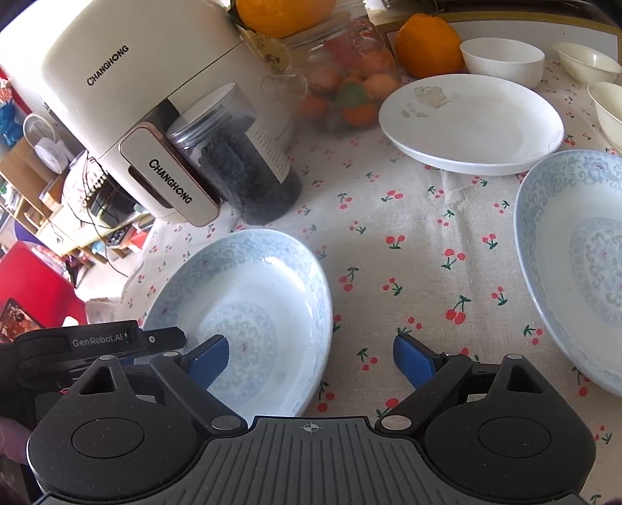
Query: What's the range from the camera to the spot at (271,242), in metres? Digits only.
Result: 0.209
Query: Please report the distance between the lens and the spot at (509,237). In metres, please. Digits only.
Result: 0.158
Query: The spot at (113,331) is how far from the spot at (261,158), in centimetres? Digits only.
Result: 16.9
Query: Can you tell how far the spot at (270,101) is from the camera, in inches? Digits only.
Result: 9.9
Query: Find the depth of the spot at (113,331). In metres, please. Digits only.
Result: 0.140
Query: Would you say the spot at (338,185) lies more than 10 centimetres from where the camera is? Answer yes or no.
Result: Yes.
